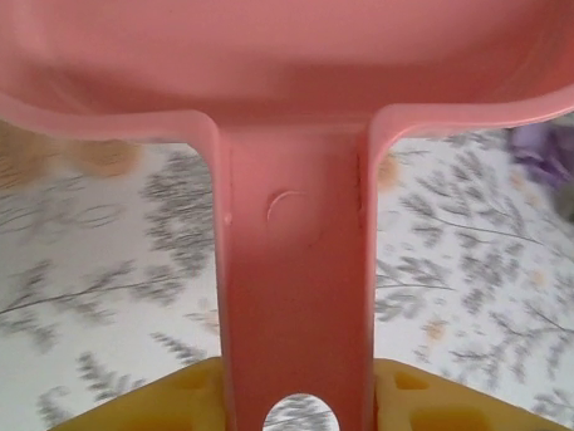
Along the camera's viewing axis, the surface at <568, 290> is 33 cm out.
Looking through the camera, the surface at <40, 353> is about 19 cm away.
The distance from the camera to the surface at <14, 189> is 20 cm.
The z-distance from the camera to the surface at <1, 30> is 10 cm.
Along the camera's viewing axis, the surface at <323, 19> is 11 cm out.
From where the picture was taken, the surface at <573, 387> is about 32 cm away.
